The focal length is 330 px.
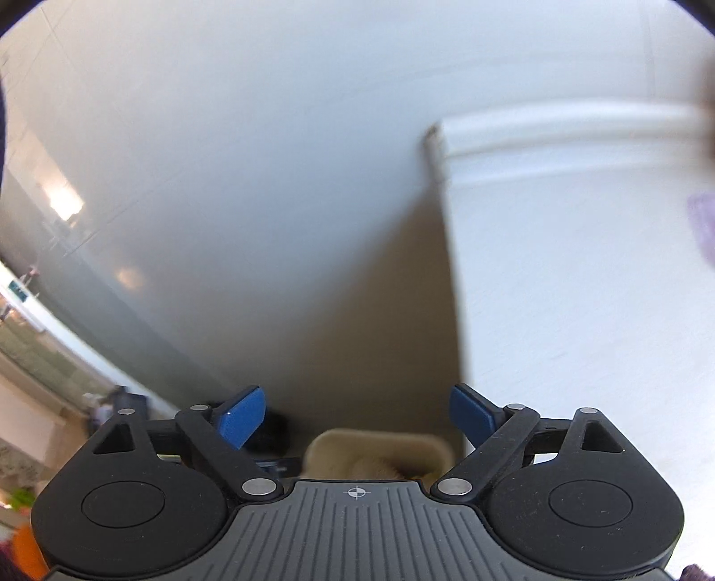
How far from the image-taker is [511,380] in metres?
0.146

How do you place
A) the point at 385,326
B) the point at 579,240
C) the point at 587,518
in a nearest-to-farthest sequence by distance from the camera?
1. the point at 587,518
2. the point at 579,240
3. the point at 385,326

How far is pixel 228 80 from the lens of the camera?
0.863ft

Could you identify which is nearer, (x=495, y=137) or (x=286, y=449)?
(x=495, y=137)

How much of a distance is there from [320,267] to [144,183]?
28.8 cm

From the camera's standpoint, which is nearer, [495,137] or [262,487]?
[262,487]

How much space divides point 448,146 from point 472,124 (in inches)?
1.28

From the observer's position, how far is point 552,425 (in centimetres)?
7.9

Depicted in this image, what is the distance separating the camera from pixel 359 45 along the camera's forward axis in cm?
23.1

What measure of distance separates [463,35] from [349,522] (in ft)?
1.087

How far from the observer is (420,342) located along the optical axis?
554 mm

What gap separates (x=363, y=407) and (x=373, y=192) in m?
0.581

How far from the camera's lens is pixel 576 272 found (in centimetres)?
17.0

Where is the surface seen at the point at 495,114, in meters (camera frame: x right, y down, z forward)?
(0.126, -0.182, 0.252)

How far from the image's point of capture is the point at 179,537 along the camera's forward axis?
39mm

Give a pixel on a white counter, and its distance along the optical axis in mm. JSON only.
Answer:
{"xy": [580, 268], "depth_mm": 171}

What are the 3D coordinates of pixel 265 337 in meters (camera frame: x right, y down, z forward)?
(-0.180, 0.051, 0.625)

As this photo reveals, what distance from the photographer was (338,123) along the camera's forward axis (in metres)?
0.298
